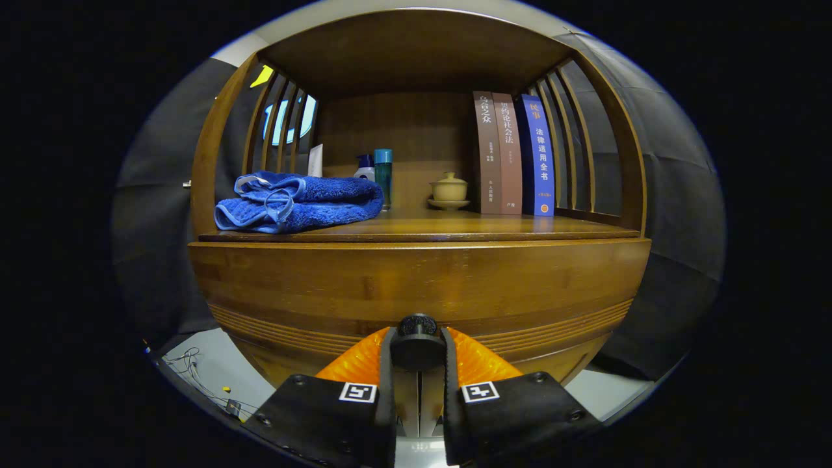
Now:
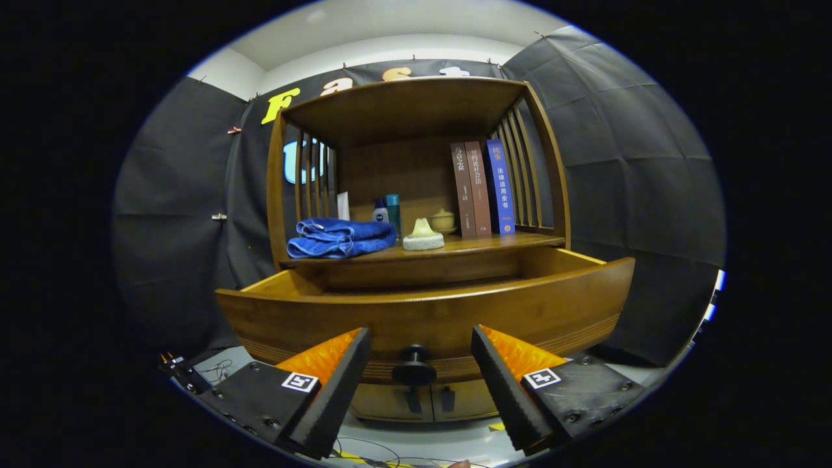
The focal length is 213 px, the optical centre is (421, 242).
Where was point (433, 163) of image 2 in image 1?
[443, 120]
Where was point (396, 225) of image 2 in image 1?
[385, 190]
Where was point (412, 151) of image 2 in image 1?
[416, 104]
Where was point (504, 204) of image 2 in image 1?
[542, 175]
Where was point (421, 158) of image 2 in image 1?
[427, 112]
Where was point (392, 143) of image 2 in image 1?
[391, 94]
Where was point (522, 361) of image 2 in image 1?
on the gripper
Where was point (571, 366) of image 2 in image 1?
on the gripper
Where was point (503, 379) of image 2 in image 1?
on the gripper
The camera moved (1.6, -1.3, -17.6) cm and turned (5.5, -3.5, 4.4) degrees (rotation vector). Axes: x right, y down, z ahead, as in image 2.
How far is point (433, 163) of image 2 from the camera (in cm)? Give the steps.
In image 1: (443, 120)
Lens distortion: too large to triangulate
Depth ~ 64.2 cm
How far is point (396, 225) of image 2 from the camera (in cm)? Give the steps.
In image 1: (385, 190)
Lens distortion: too large to triangulate
Depth ~ 60.4 cm
